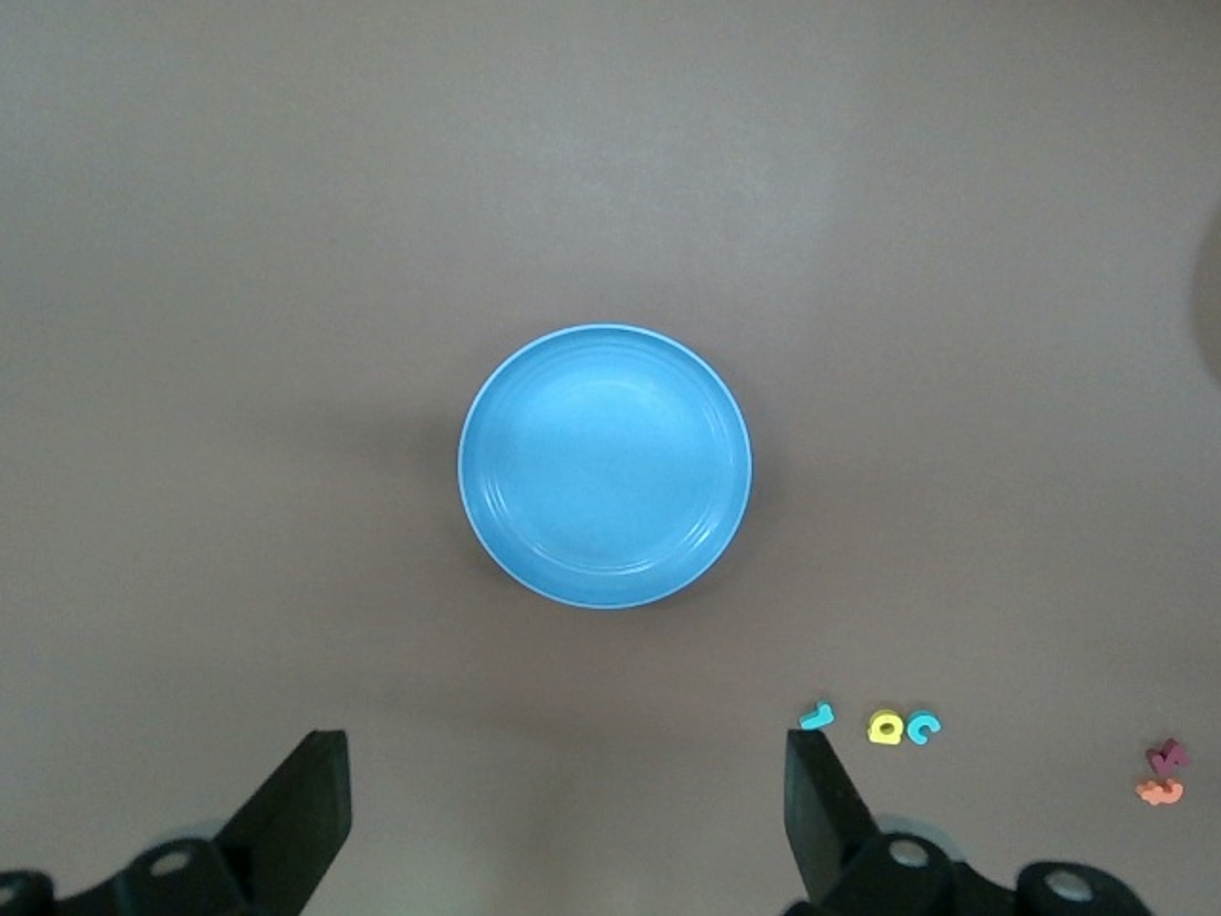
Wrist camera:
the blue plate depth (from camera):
52 cm
